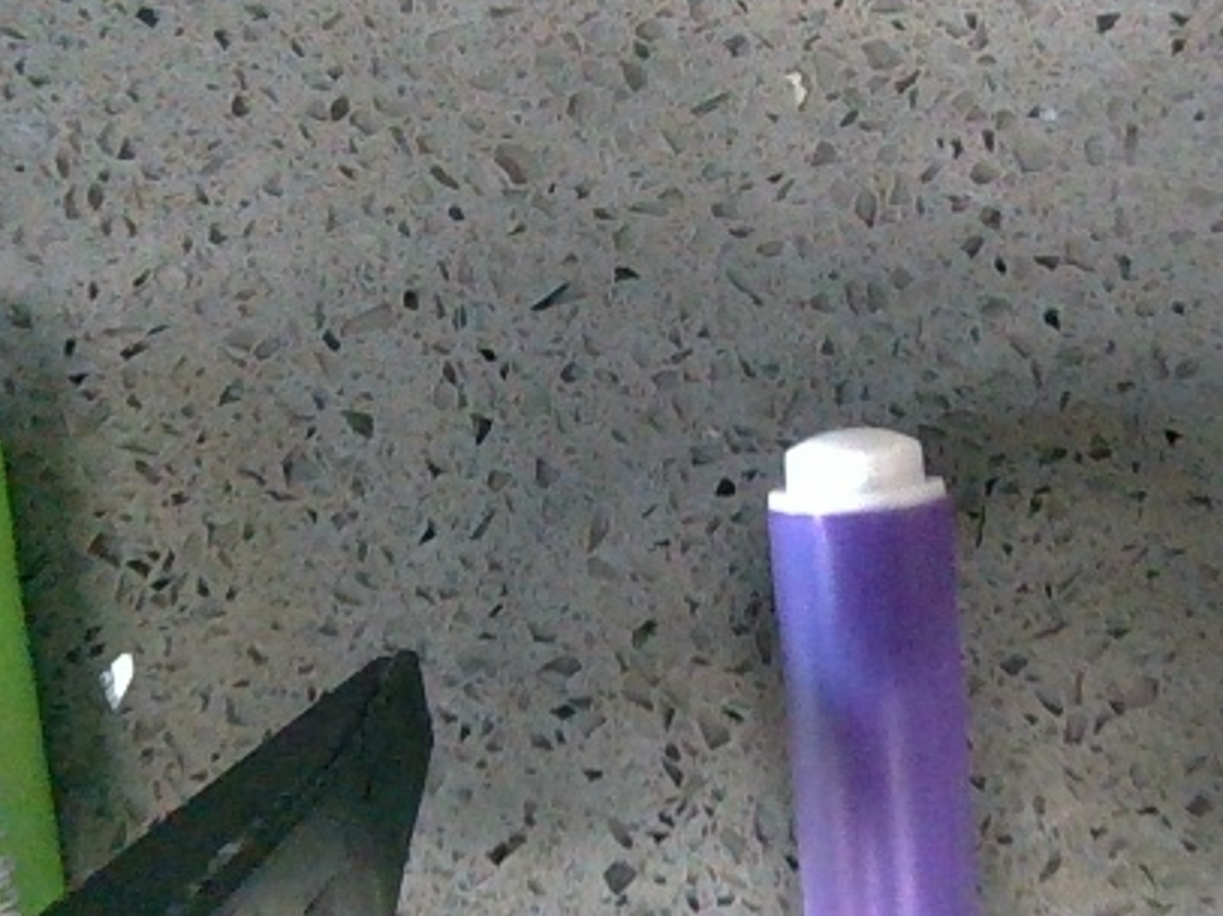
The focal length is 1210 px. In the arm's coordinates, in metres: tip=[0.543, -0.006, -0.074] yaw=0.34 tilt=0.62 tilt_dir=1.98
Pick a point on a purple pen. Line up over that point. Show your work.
Purple pen: at (863, 525)
Where the gripper would land: (891, 707)
Offset right in the picture ≈ -0.003 m
Offset up in the picture ≈ 0.015 m
Picture right, in the arm's axes = (cos(yaw), sin(yaw)) = (cos(0.34), sin(0.34)) = (0.943, 0.333)
Picture up, in the arm's axes = (-sin(yaw), cos(yaw)) = (-0.333, 0.943)
Move = offset right · picture right + offset up · picture up = -0.003 · (0.943, 0.333) + 0.015 · (-0.333, 0.943) = (-0.008, 0.013) m
Goal = tip + move = (0.543, -0.006) + (-0.008, 0.013) = (0.535, 0.007) m
Length of the move = √((-0.008)² + 0.013²) = 0.015 m
Lined up before moving (within 0.02 m)? 0.015 < 0.02, so yes
